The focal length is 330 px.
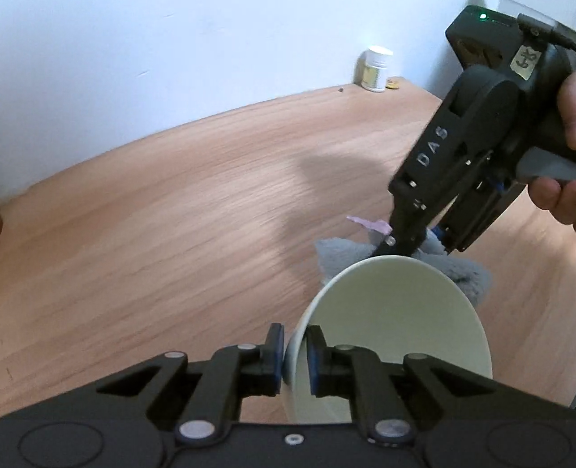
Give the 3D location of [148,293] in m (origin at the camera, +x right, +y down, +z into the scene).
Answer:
(-0.104, 0.044, 0.233)

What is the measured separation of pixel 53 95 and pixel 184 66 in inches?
5.89

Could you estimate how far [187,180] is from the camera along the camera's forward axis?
0.32 m

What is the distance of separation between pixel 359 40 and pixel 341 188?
27.9 cm

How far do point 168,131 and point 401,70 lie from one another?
42.2cm

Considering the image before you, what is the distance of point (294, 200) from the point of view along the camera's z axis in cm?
30.8

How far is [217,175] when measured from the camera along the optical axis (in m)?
0.32

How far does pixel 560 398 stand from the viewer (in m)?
0.18

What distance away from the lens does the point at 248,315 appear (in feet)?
0.75

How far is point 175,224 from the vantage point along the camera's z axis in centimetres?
28.0

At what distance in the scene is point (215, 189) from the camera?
1.017ft

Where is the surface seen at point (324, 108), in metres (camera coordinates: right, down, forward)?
(0.048, -0.170, 0.430)

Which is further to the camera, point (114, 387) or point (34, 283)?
point (34, 283)

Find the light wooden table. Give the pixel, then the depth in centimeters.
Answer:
[161, 234], 27.1 centimeters

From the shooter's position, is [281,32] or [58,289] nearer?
[58,289]

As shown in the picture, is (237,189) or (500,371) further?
(237,189)

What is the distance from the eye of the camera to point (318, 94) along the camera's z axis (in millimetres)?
457

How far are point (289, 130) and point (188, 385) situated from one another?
34.4 cm
